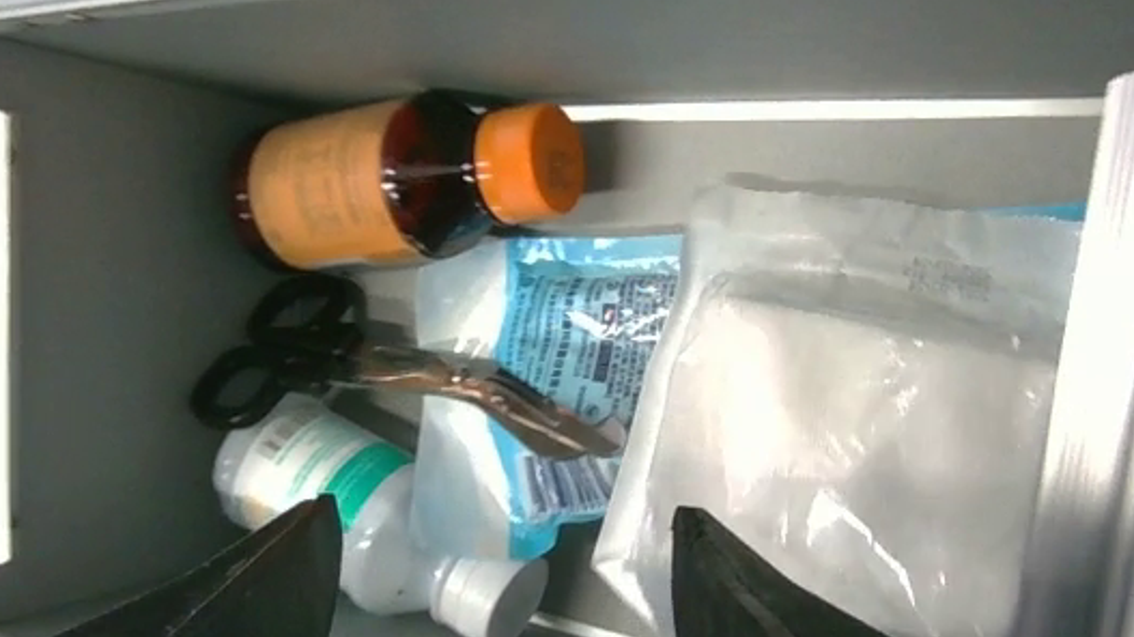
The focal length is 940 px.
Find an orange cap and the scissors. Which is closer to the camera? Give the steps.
Orange cap: pixel (528, 138), depth ≈ 22.7 cm
Scissors: pixel (306, 349), depth ≈ 28.8 cm
Depths: 22.7 < 28.8
Closer to the camera: orange cap
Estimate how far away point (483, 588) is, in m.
0.25
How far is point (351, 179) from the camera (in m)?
0.24
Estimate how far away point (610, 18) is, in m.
0.17
